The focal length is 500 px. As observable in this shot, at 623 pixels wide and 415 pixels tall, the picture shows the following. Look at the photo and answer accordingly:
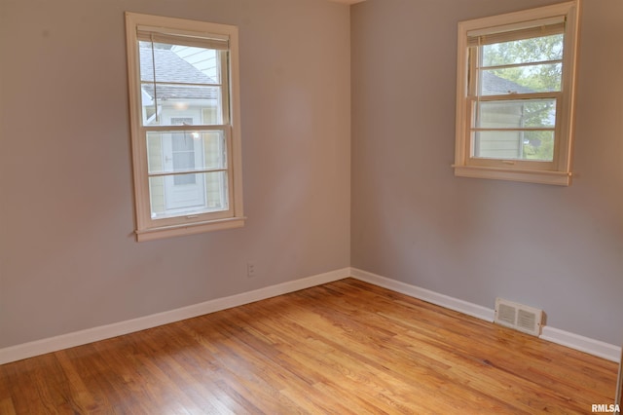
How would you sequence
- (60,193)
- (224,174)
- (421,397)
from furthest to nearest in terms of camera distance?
(224,174)
(60,193)
(421,397)

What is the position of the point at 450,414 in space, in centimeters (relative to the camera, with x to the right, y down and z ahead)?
(72, 108, 261)

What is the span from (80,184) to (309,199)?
1.98 m

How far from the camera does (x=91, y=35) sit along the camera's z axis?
10.9 feet

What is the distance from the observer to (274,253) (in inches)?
174

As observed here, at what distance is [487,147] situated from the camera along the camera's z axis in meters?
3.80

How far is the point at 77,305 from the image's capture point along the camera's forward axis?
342 centimetres

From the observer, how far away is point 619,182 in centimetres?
308

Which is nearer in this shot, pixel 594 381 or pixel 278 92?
pixel 594 381

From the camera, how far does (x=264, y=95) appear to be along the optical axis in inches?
165

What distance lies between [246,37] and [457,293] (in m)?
2.68

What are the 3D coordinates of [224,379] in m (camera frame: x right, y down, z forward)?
(-0.52, 1.03, 3.00)

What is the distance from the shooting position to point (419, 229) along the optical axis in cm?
432

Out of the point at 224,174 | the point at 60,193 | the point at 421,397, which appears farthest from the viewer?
the point at 224,174

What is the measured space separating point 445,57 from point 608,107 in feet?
4.24

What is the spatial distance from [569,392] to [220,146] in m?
2.92

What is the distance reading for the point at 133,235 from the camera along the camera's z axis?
3.62m

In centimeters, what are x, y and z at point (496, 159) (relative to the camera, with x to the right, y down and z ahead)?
(138, -36, 371)

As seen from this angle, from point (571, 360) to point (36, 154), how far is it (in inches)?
144

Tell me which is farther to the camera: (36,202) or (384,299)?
(384,299)

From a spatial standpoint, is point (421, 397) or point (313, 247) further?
point (313, 247)

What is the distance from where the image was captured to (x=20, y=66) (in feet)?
10.1

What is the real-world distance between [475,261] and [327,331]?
129 centimetres
